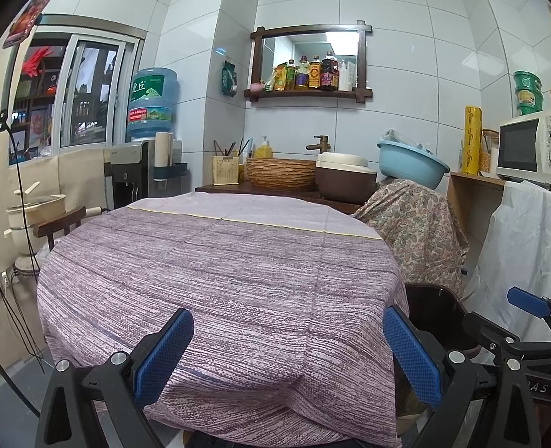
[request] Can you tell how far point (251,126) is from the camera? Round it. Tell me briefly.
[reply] Estimated at 142 centimetres.
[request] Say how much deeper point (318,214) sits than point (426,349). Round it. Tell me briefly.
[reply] Approximately 58 centimetres.
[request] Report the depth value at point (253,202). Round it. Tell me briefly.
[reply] The camera is 75 centimetres from point (253,202).
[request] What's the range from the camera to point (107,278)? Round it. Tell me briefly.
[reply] I'd estimate 28 centimetres.
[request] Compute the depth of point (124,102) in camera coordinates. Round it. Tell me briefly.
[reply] Estimated at 105 centimetres.
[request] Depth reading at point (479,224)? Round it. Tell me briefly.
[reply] Somewhere near 90 centimetres.
